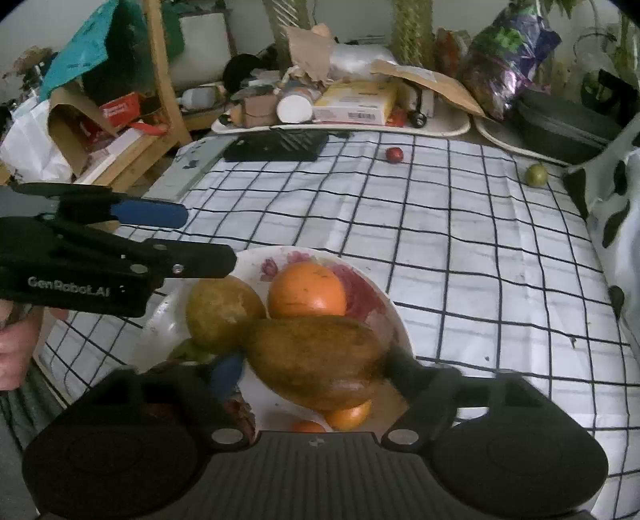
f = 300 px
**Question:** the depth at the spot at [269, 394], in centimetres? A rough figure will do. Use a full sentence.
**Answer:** From where the picture was taken, the spot at [269, 394] is about 19 centimetres away.

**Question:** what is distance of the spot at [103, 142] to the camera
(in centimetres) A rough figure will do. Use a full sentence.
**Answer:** The distance between the lens and the spot at [103, 142] is 63 centimetres.

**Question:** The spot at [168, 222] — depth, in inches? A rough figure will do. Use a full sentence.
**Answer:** Along the camera's viewing axis, the spot at [168, 222] is 8 inches out.

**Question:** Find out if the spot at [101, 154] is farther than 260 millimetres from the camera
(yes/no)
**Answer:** yes

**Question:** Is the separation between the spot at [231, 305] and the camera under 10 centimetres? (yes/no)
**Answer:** no

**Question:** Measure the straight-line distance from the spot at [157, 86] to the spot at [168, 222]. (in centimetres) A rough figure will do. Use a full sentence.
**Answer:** The direct distance between the spot at [157, 86] and the spot at [168, 222] works out to 78 centimetres.

